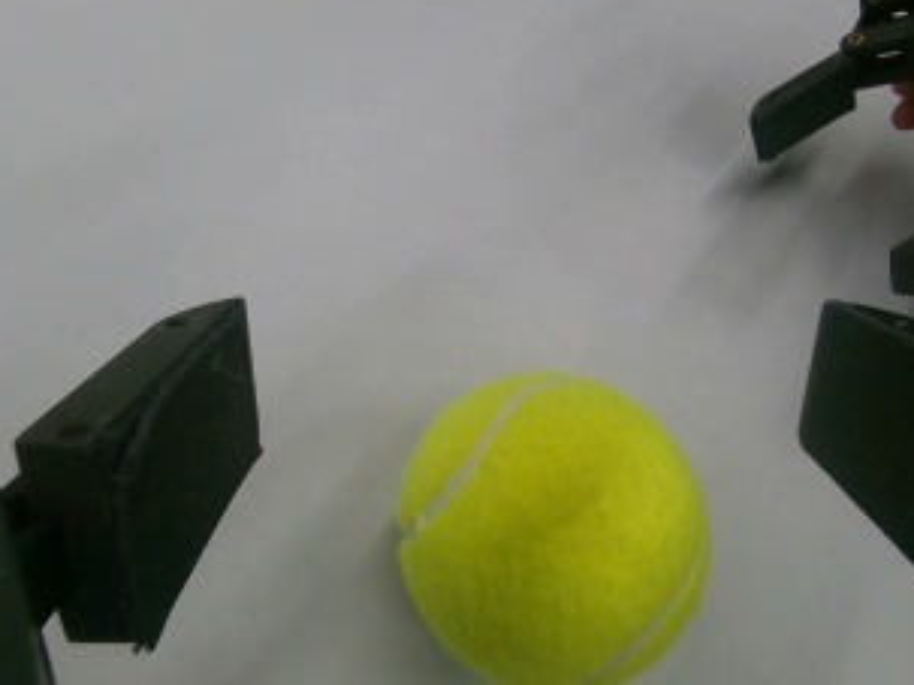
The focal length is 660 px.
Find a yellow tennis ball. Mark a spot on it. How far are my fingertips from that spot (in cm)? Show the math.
Where the fingertips would meet: pixel (521, 360), depth ≈ 11.2 cm
Yellow tennis ball: pixel (556, 526), depth ≈ 11.3 cm
Forward = object depth - fingertip depth = 11.3 - 11.2 = 0.1 cm
Right of the fingertips ≈ 0.6 cm
Down from the fingertips ≈ 2.9 cm
Distance = √(forward² + right² + down²) = √(0.1² + 0.6² + 2.9²) = 3.0 cm
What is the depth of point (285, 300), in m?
0.187
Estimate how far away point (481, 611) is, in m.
0.117
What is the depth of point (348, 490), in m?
0.168
